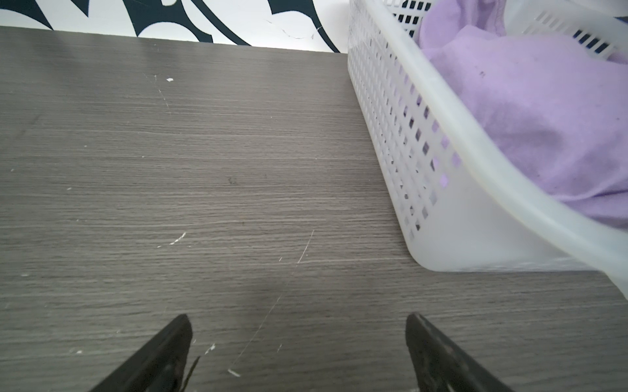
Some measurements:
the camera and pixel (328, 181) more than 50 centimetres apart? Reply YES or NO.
NO

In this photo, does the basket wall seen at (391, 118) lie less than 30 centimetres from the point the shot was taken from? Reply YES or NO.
YES

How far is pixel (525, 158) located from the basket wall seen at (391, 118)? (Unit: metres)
0.087 metres

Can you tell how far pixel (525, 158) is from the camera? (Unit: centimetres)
14.3 centimetres

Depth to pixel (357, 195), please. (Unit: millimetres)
193 millimetres

